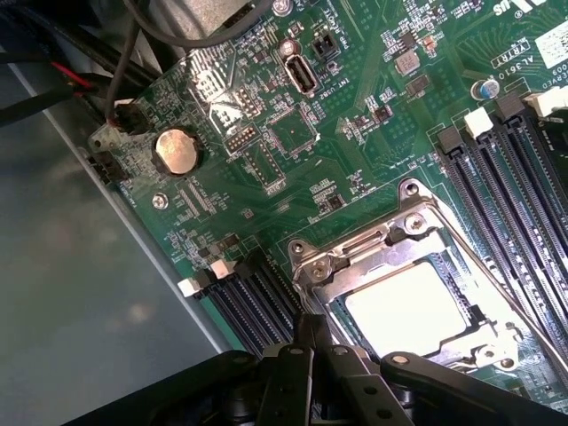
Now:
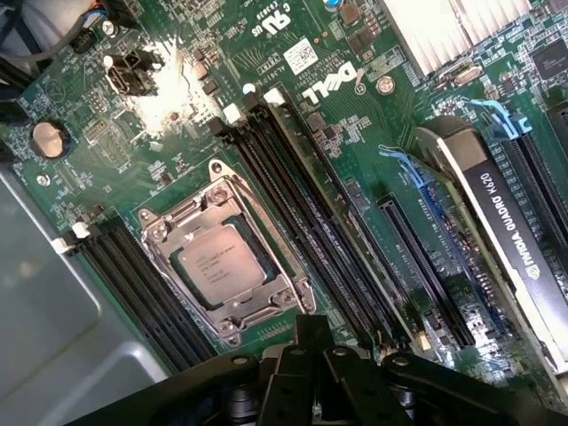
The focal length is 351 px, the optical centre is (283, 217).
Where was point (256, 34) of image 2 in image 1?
[499, 12]
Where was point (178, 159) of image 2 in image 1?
[356, 177]
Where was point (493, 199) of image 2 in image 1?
out of view
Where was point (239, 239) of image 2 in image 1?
[436, 281]
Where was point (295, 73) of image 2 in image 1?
[549, 66]
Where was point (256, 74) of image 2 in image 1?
[488, 67]
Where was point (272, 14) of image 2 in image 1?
out of view
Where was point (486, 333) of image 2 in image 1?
out of view
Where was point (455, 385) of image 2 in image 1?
on the gripper
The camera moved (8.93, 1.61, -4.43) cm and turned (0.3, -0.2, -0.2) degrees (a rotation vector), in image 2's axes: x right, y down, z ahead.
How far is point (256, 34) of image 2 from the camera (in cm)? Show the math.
Match in image 1: (499, 12)
Lens distortion: small
With the camera's turn undone = (499, 12) rotated by (-0.3, 0.2, 0.2) degrees = (501, 15)
Shift in x = 501 - 256 = 245 px
Pixels from centre = 501 - 283 = 218 px
Depth = (focal length × move right - pixels from centre × move ahead) / shift = (351 × 8.93 - 218 × (-4.43)) / 245 = (3134.43 - (-965.74)) / 245 = 4100.17 / 245 = 16.7 cm
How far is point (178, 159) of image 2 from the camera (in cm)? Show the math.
Match in image 1: (356, 177)
Lens distortion: small
With the camera's turn undone = (356, 177) rotated by (-0.3, 0.2, 0.2) degrees = (357, 179)
Shift in x = 357 - 178 = 179 px
Pixels from centre = 357 - 283 = 74 px
Depth = (focal length × move right - pixels from centre × move ahead) / shift = (351 × 8.93 - 74 × (-4.43)) / 179 = (3134.43 - (-327.82)) / 179 = 3462.25 / 179 = 19.3 cm
